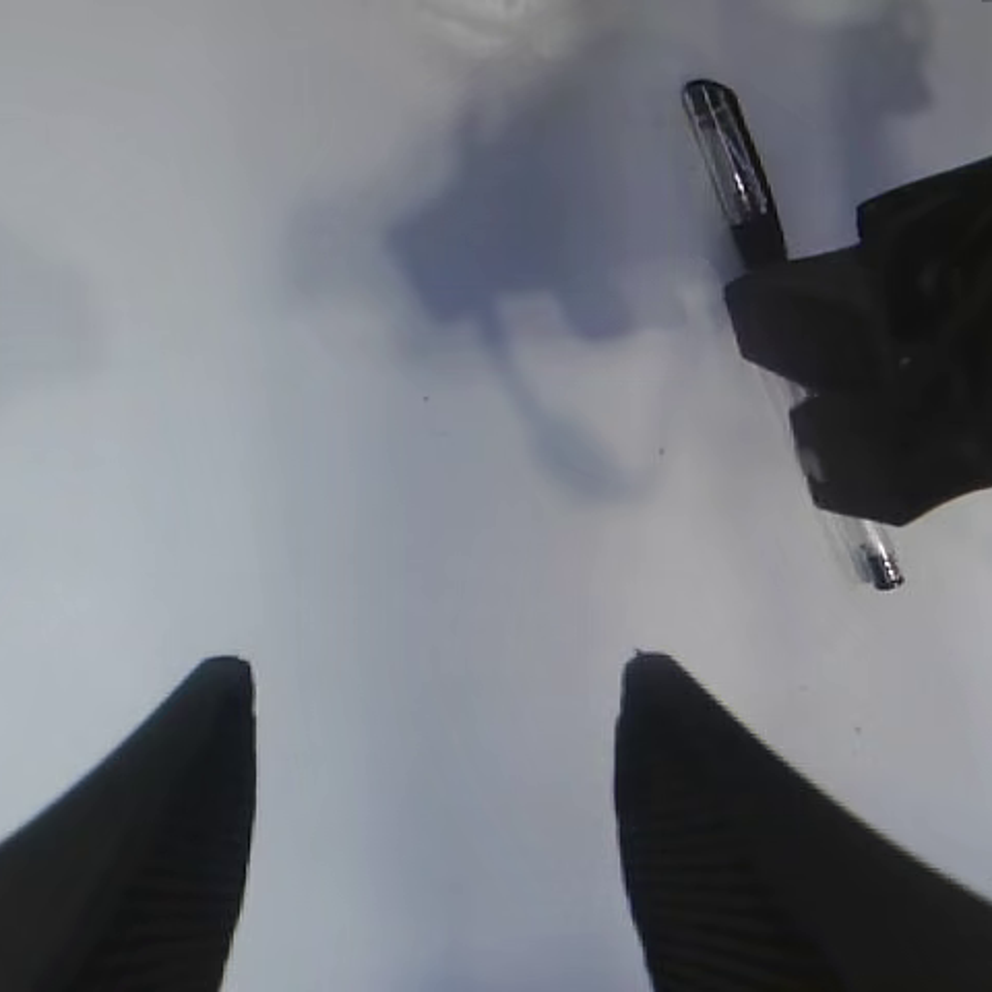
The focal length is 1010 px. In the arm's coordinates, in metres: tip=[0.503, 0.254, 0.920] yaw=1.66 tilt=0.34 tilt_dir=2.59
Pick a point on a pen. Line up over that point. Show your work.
Pen: pixel (716, 114)
Spot straight below the gripper: (313, 533)
Error right in the image ~ 0.104 m
Error up in the image ~ 0.108 m
Image right, in the arm's axes = (cos(yaw), sin(yaw)) = (cos(1.66), sin(1.66)) = (-0.089, 0.996)
Image up, in the arm's axes = (-sin(yaw), cos(yaw)) = (-0.996, -0.089)
Move = error right * image right + error up * image up = 0.104 * (-0.089, 0.996) + 0.108 * (-0.996, -0.089) = (-0.117, 0.094) m
Target = tip + move = (0.503, 0.254) + (-0.117, 0.094) = (0.386, 0.348) m
Length of the move = sqrt((-0.117)**2 + 0.094**2) = 0.150 m
Lined up before the move (within 0.02 m)? 0.150 >= 0.02, so no
